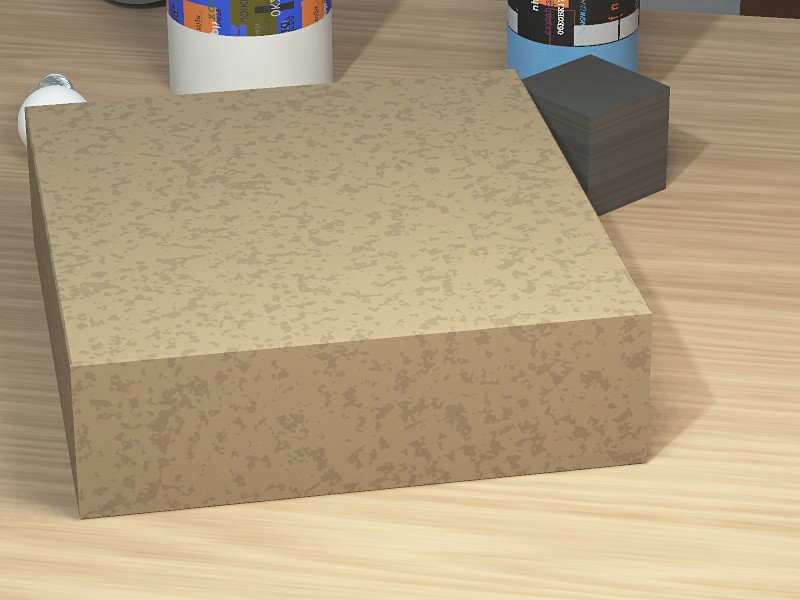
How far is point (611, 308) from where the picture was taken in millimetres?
1031

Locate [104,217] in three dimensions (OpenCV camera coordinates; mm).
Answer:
(-111, -31, 1098)

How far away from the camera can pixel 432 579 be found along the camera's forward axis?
99.1 cm

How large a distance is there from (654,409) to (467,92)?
0.179 meters

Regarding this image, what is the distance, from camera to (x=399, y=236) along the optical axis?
3.551 ft

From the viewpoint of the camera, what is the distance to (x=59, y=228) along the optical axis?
42.90 inches

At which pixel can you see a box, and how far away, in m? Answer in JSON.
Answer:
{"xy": [328, 294], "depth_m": 1.041}

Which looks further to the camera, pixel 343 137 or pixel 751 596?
pixel 343 137

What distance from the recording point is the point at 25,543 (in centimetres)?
101.2

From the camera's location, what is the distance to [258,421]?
102.0 centimetres

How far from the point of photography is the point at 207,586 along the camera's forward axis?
3.241 feet

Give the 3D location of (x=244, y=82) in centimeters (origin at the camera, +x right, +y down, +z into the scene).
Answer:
(-7.1, -9.9, 132.4)

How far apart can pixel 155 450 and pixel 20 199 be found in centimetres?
26.9

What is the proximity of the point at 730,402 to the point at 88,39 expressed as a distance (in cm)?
45.2

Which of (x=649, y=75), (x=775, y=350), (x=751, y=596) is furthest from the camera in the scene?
(x=649, y=75)

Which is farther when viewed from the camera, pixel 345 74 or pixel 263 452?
pixel 345 74

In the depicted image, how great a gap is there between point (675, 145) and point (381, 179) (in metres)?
0.221

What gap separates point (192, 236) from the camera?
1.083m
